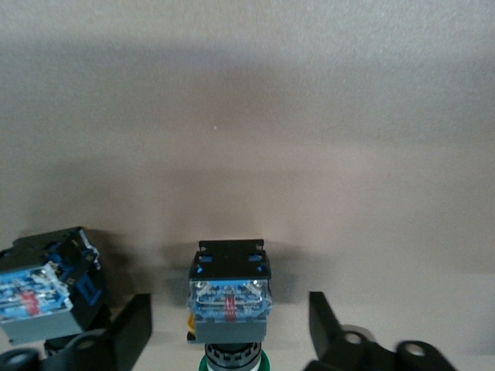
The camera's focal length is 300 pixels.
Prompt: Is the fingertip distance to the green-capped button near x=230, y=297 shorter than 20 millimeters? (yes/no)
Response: No

